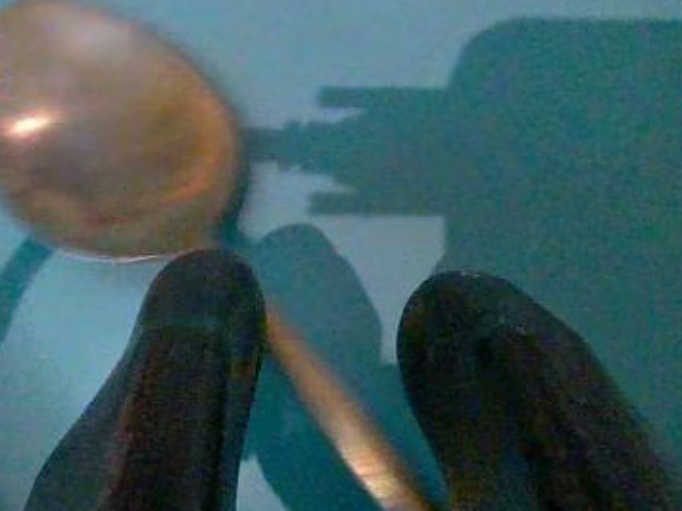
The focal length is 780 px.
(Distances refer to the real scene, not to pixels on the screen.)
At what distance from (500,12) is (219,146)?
5.4 centimetres

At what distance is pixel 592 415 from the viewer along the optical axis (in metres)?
0.071

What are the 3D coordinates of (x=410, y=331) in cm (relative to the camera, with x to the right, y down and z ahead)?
(0.9, 1.0, 10.5)

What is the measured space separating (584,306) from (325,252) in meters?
0.040

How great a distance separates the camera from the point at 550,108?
5.15 inches

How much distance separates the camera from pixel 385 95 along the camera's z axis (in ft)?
0.430

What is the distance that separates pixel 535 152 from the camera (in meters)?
0.129

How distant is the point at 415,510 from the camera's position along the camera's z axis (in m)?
0.103

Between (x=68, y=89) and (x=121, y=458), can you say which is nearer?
(x=121, y=458)

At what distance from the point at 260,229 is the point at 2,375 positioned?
0.146 ft

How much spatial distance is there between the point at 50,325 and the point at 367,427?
0.049 meters

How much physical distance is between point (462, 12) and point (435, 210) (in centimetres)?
3.7

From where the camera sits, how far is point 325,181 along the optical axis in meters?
0.127

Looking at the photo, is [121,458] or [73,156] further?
[73,156]

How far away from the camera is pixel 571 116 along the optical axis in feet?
0.428

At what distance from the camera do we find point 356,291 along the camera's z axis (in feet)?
0.397

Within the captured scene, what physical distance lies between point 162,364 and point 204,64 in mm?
71

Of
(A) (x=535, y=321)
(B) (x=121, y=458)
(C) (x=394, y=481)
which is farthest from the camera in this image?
(C) (x=394, y=481)

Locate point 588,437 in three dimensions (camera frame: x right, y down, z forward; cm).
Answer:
(2.1, 1.5, 6.9)

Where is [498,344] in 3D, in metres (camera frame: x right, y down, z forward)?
(0.016, 0.009, 0.080)

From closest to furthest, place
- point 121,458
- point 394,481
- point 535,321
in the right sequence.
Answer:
1. point 121,458
2. point 535,321
3. point 394,481

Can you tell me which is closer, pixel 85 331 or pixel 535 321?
pixel 535 321

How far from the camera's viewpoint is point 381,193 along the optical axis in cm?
12.6
